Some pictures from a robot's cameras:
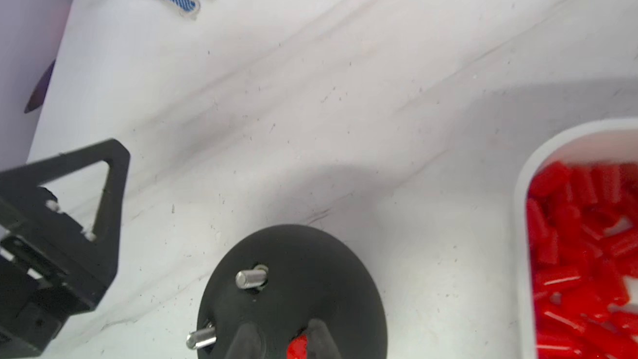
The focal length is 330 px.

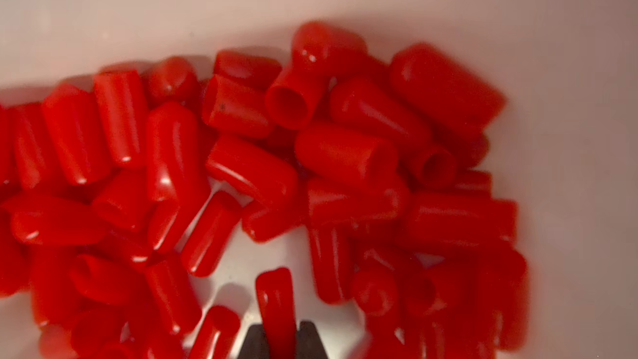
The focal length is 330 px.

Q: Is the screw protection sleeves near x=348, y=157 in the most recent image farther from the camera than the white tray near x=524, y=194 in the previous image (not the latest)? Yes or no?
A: No
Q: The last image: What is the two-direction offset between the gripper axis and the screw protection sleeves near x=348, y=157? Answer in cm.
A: Right 1.5cm, up 5.6cm
